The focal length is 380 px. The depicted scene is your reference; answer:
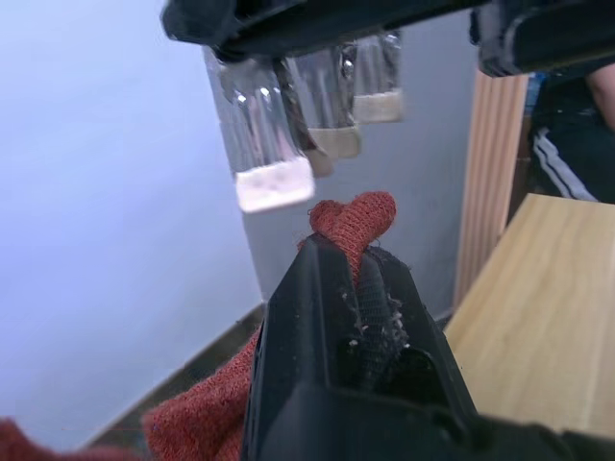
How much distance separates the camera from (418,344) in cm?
6.4

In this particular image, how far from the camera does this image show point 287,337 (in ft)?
0.208

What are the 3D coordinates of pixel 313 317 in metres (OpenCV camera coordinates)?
(0.001, 0.014, 0.063)

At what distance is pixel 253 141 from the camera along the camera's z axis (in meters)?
0.123

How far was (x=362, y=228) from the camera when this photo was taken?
0.092 metres

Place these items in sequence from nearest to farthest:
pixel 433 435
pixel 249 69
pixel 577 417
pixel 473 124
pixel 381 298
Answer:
1. pixel 433 435
2. pixel 381 298
3. pixel 249 69
4. pixel 577 417
5. pixel 473 124

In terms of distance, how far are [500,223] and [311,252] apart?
0.463m

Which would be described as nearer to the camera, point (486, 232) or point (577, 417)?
point (577, 417)

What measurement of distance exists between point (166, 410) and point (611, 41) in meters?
0.131

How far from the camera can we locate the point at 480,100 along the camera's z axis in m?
0.376

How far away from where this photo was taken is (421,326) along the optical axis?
67 mm

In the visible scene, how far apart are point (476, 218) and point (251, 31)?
0.537 m

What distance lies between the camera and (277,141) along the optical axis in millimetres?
121

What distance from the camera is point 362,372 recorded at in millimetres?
63

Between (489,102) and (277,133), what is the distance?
33.2 centimetres

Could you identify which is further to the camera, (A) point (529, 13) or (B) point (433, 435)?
(A) point (529, 13)

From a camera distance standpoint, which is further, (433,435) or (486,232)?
(486,232)

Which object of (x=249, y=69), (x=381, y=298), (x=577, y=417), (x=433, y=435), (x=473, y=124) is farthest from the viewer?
(x=473, y=124)

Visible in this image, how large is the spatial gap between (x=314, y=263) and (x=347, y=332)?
0.65 inches

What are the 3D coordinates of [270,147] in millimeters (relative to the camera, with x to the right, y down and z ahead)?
(-12, -27, 122)

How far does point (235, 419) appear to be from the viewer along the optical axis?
77 millimetres

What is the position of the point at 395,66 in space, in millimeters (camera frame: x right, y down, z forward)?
(32, -59, 136)

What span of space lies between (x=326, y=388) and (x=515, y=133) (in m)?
0.409
